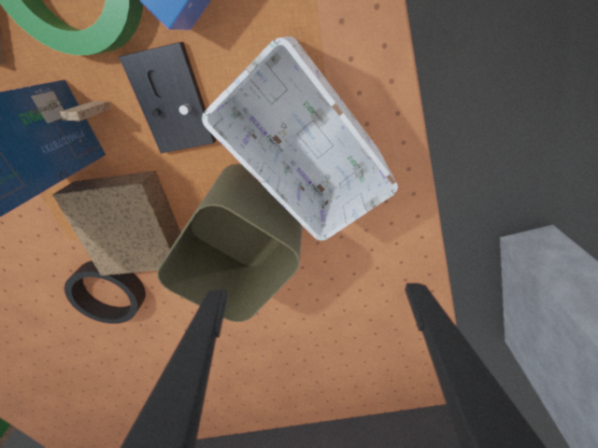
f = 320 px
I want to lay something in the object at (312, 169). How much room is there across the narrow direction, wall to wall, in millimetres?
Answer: 76 millimetres.
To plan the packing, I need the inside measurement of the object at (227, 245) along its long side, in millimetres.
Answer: 114 millimetres.
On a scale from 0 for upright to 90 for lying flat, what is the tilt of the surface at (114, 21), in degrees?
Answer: 90 deg.
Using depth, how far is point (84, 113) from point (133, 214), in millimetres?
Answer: 104 millimetres.
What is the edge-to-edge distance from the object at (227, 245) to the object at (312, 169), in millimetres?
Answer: 18 millimetres.
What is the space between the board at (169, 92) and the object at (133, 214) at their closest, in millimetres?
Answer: 26 millimetres.
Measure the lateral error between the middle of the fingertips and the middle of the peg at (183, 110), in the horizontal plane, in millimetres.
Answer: 125 millimetres.
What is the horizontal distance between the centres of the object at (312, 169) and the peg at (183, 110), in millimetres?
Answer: 114 millimetres.
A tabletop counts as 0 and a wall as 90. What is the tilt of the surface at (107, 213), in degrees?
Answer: 0 deg.
